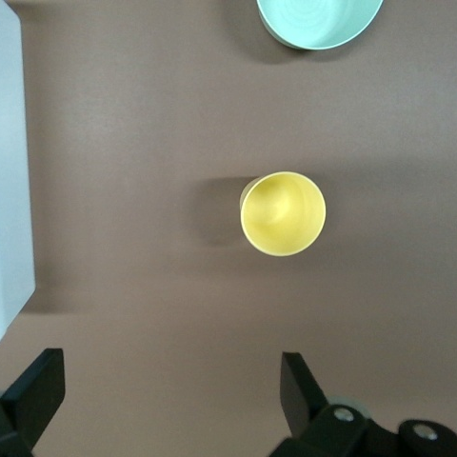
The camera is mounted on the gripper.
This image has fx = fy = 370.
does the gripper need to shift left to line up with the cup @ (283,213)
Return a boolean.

false

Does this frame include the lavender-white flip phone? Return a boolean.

false

